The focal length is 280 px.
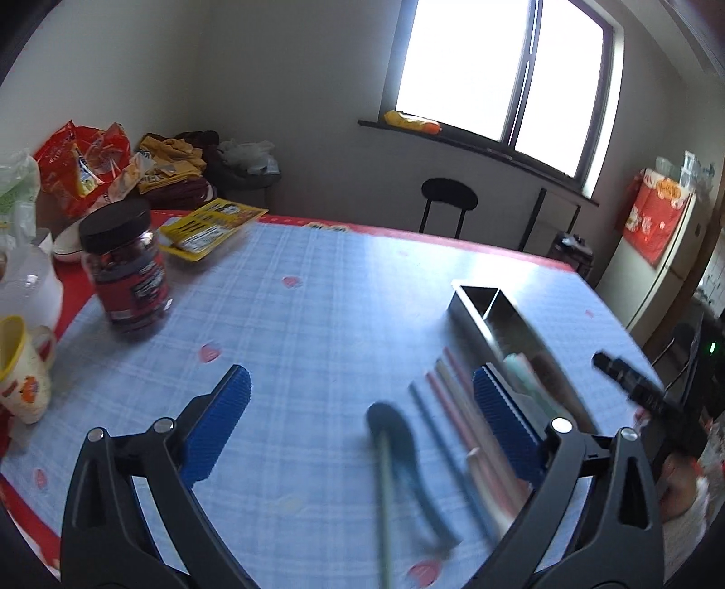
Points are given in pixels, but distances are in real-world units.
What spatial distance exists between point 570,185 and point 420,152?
1090mm

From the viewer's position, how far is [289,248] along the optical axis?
46.0 cm

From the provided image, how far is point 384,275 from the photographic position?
1.456ft

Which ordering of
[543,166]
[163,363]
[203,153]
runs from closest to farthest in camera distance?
[163,363], [203,153], [543,166]

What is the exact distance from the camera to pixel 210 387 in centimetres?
23.1

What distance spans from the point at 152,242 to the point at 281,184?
1.041m

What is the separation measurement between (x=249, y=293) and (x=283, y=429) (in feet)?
0.646

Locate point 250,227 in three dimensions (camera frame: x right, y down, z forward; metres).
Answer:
(-0.216, -0.123, 0.499)

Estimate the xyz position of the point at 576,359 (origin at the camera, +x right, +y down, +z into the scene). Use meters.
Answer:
(0.351, 0.113, 0.348)

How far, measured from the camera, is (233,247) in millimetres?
434

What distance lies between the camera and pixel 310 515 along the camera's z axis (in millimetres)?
158

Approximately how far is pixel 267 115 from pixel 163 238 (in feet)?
3.101

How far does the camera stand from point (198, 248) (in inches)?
13.20

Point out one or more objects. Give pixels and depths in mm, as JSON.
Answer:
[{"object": "table", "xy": [317, 295], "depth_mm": 375}, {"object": "dark spoon", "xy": [399, 449], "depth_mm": 207}]

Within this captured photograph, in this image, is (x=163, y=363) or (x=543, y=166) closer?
(x=163, y=363)

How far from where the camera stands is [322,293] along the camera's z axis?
0.379m

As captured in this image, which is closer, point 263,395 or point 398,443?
point 398,443

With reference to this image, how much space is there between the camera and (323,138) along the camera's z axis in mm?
1073
